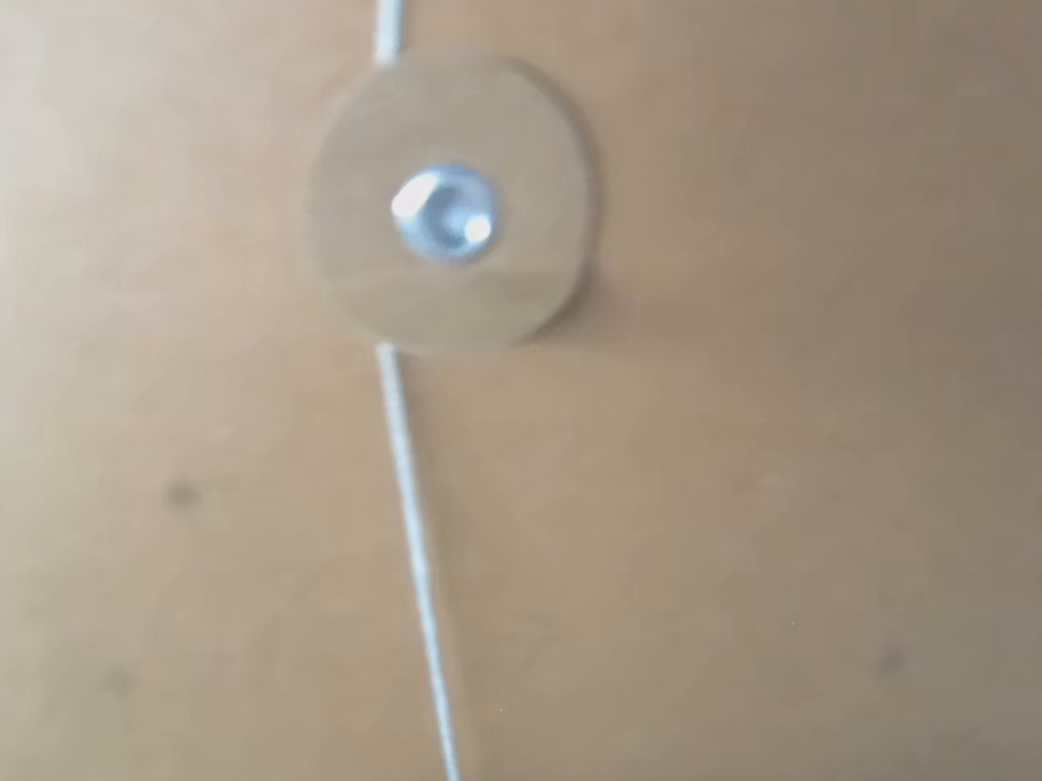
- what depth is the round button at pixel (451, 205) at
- approx. 78 mm
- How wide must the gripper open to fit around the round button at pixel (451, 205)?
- approx. 10 mm
